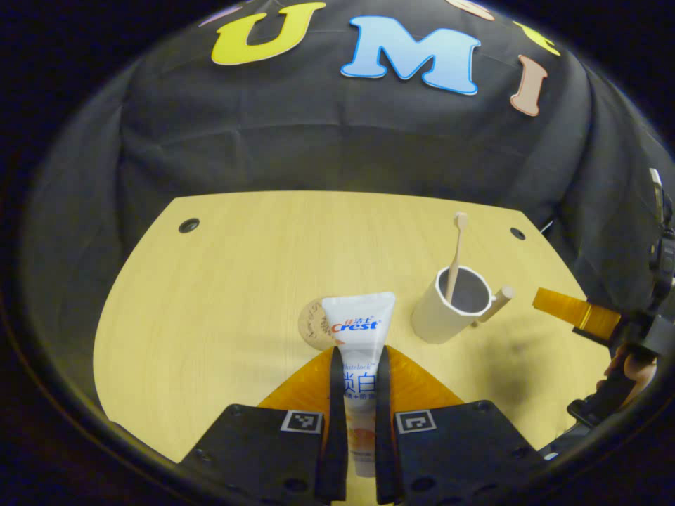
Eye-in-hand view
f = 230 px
Depth comparison between the pale wooden bench at [226, 295] and the glossy white plastic toothpaste tube at [358, 337]: which is farther?
A: the glossy white plastic toothpaste tube
B: the pale wooden bench
B
Between the point at [344, 215] and the point at [382, 171], which is further from where the shot was taken?
A: the point at [344, 215]
B: the point at [382, 171]
B
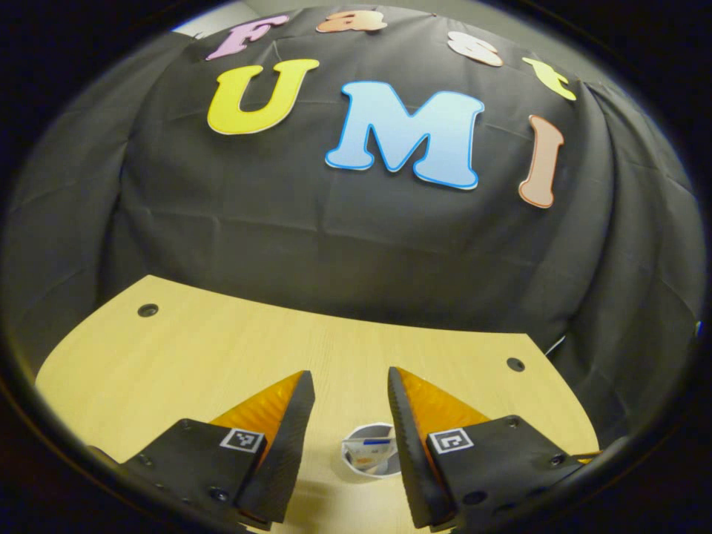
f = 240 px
Between the point at [432, 155] and the point at [305, 306], which is further from where the shot was taken?
A: the point at [305, 306]
B: the point at [432, 155]
A
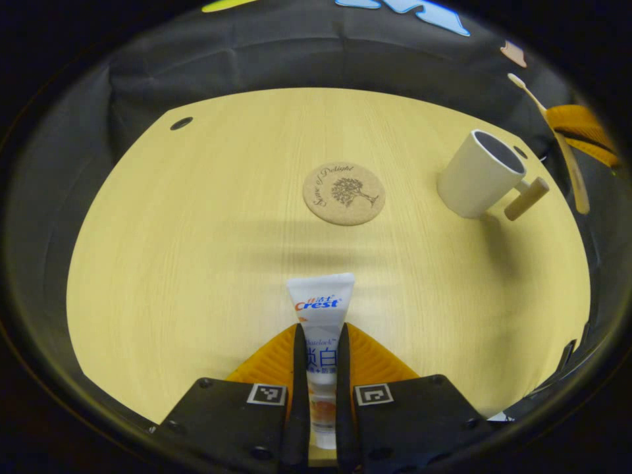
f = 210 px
Between the white cup at [480, 172] and the wooden desktop at [197, 230], which is further from where the shot was taken?
A: the white cup
B: the wooden desktop
B
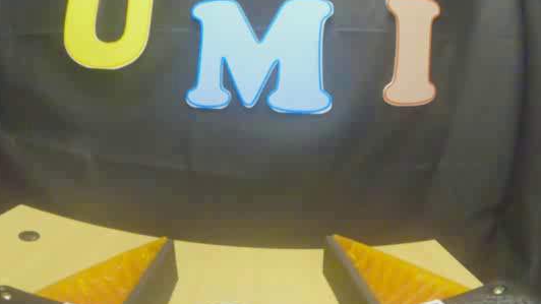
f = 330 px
Between the point at [146, 215] and the point at [286, 65], which is further from where the shot was taken?
A: the point at [146, 215]
B: the point at [286, 65]
A
